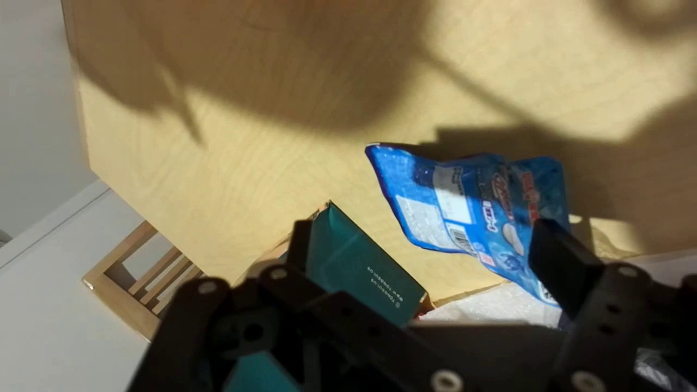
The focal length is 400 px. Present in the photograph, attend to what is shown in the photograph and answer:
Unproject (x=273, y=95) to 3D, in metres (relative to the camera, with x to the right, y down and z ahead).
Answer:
(-0.053, -0.069, 0.271)

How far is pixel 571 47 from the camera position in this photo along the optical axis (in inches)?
5.86

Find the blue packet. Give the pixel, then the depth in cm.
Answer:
(468, 203), 20.7 cm

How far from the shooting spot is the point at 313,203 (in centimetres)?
33.9

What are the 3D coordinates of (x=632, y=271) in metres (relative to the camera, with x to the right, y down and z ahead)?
(0.081, 0.022, 0.116)

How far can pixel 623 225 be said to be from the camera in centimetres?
18.5

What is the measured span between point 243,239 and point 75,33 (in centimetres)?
26.4

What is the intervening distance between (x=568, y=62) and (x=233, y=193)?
0.33 meters

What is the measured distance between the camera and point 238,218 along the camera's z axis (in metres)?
0.45

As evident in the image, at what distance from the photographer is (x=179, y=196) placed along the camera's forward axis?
1.650 ft

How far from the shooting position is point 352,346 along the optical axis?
0.08 meters

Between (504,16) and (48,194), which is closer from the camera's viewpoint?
(504,16)

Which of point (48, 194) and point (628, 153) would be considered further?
point (48, 194)

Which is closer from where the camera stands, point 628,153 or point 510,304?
point 628,153

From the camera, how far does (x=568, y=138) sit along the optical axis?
17.1 centimetres

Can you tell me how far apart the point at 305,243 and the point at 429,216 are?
0.394 ft

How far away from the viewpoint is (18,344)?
3.489 ft

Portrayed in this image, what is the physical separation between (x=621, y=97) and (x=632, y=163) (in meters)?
0.03
